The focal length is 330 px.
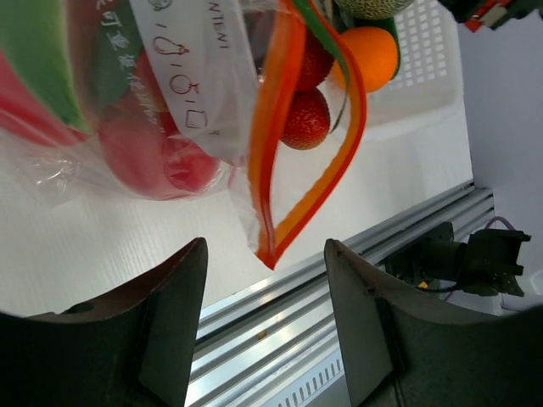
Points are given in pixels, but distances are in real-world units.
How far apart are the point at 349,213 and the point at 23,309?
360mm

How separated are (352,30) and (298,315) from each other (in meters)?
0.340

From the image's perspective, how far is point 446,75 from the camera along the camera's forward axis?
0.415 meters

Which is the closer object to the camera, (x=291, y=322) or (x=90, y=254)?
(x=90, y=254)

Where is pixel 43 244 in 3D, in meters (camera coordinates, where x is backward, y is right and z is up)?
(-0.245, -0.171, -0.028)

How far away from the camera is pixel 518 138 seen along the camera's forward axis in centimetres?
66.3

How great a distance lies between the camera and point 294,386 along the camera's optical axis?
1.282 feet

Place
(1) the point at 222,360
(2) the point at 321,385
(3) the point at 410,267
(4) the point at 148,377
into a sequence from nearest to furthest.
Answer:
(4) the point at 148,377 → (1) the point at 222,360 → (2) the point at 321,385 → (3) the point at 410,267

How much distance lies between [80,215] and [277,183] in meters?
0.198

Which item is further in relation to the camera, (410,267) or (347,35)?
(410,267)

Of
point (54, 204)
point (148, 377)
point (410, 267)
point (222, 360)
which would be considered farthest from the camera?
point (410, 267)

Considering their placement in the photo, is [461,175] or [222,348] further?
[461,175]

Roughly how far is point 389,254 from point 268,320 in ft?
0.754

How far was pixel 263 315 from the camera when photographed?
1.199 feet

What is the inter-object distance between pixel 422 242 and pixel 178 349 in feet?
1.695

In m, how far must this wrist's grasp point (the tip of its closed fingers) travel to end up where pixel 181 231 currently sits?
0.179

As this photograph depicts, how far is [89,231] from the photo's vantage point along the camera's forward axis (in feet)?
0.863

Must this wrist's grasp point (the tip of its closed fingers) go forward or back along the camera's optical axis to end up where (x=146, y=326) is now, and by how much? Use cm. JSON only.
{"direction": "back", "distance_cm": 7.3}

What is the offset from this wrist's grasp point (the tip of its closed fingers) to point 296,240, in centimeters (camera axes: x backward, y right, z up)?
(-24.3, 3.0, -2.1)

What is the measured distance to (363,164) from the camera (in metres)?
0.466

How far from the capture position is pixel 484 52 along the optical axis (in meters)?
0.668

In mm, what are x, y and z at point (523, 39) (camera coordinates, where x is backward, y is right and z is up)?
(-616, 472, 315)

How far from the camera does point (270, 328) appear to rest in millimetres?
370

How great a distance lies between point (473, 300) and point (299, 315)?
0.466 meters

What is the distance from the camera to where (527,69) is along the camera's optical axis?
624 millimetres

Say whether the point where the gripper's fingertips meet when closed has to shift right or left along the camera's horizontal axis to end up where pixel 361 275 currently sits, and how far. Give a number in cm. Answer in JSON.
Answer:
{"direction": "right", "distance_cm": 2.9}

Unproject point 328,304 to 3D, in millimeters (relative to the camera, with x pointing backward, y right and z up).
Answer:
(-425, 72, -126)
